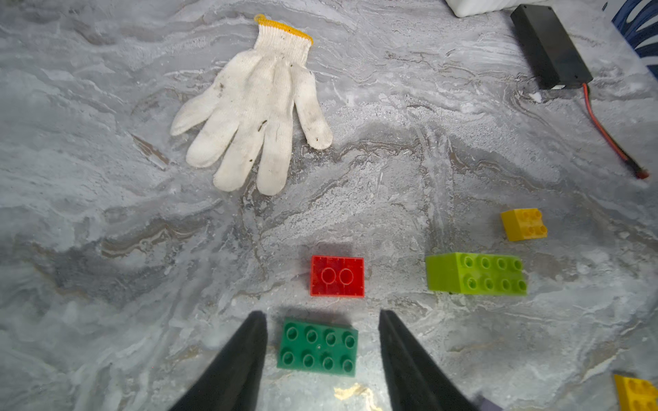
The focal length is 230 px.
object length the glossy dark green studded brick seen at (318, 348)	0.063 m
